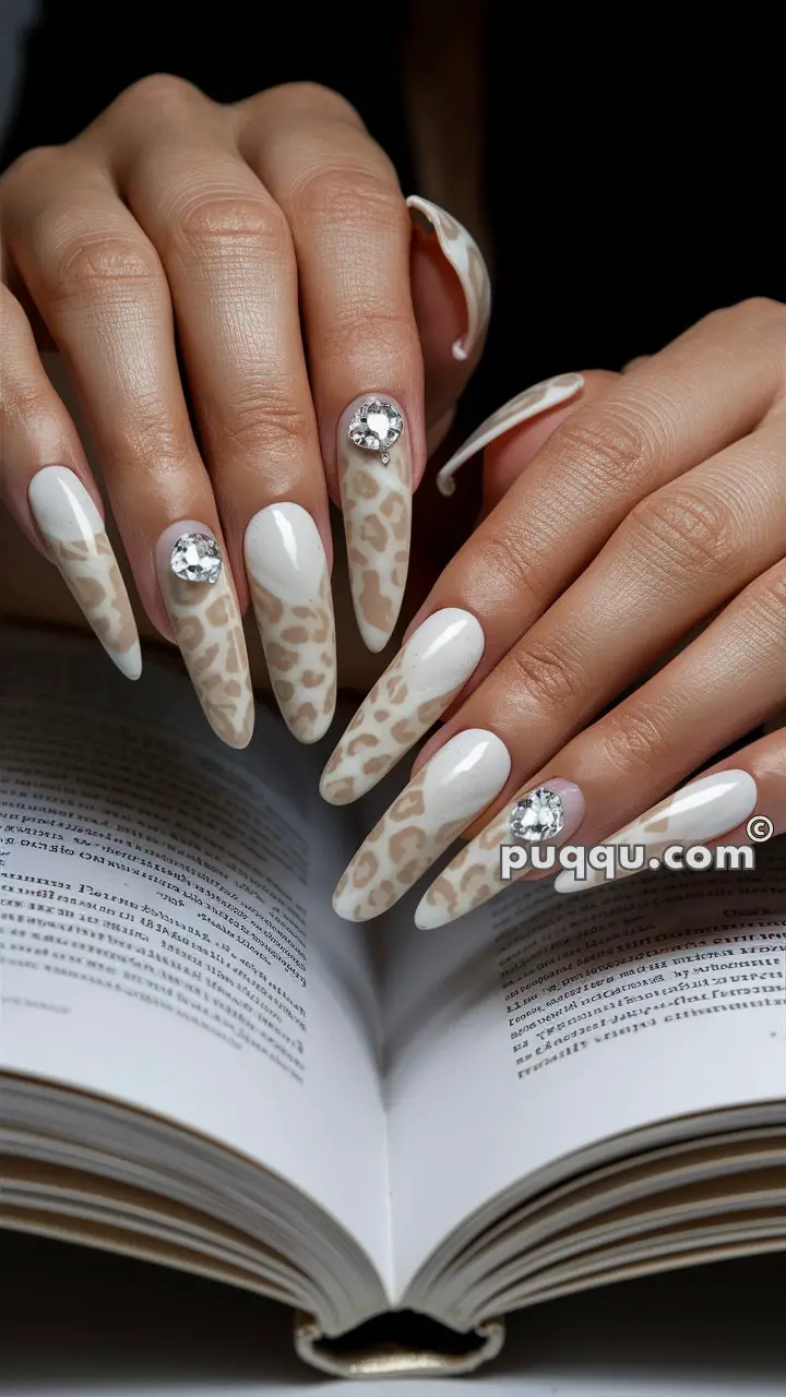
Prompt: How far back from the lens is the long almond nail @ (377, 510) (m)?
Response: 0.261 metres.

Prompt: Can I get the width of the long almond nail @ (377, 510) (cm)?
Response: 0.9 centimetres.

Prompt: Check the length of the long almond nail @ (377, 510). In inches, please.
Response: 1.3 inches.

